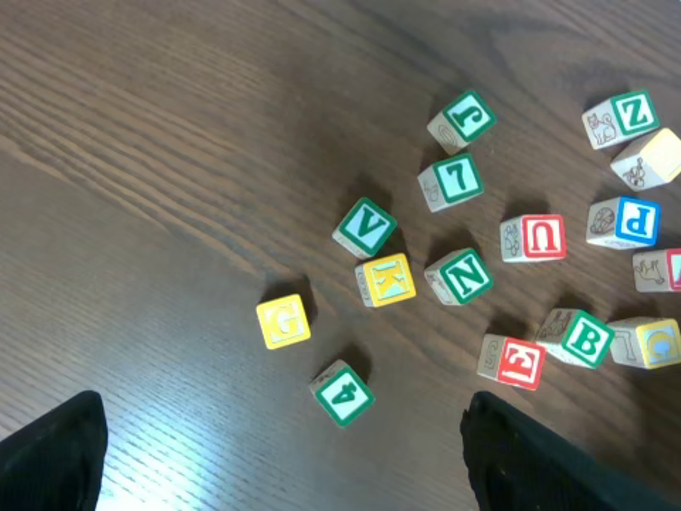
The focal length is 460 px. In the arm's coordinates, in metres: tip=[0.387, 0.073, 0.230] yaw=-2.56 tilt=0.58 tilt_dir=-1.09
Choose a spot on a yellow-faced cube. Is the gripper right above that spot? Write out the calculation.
Yellow-faced cube: pixel (283, 321)
Spot straight below the gripper: (259, 342)
Gap right in the picture ≈ 0.015 m
Gap up in the picture ≈ 0.015 m
Picture right, in the arm's axes = (cos(yaw), sin(yaw)) = (cos(-2.56), sin(-2.56)) = (-0.836, -0.549)
Picture up, in the arm's axes = (-sin(yaw), cos(yaw)) = (0.549, -0.836)
Move = gap right × picture right + gap up × picture up = 0.015 × (-0.836, -0.549) + 0.015 × (0.549, -0.836) = (-0.004, -0.021) m
New position = tip + move = (0.387, 0.073) + (-0.004, -0.021) = (0.383, 0.052) m
Distance to move = √((-0.004)² + (-0.021)²) = 0.021 m
Lined up (within 0.02 m)? 0.021 ≥ 0.02, so no
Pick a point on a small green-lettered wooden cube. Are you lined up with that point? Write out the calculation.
Small green-lettered wooden cube: pixel (450, 179)
Spot straight below the gripper: (259, 342)
Gap right in the picture ≈ 0.130 m
Gap up in the picture ≈ 0.113 m
Picture right, in the arm's axes = (cos(yaw), sin(yaw)) = (cos(-2.56), sin(-2.56)) = (-0.836, -0.549)
Picture up, in the arm's axes = (-sin(yaw), cos(yaw)) = (0.549, -0.836)
Move = gap right × picture right + gap up × picture up = 0.130 × (-0.836, -0.549) + 0.113 × (0.549, -0.836) = (-0.047, -0.166) m
New position = tip + move = (0.387, 0.073) + (-0.047, -0.166) = (0.340, -0.093) m
Distance to move = √((-0.047)² + (-0.166)²) = 0.173 m
Lined up (within 0.02 m)? 0.173 ≥ 0.02, so no
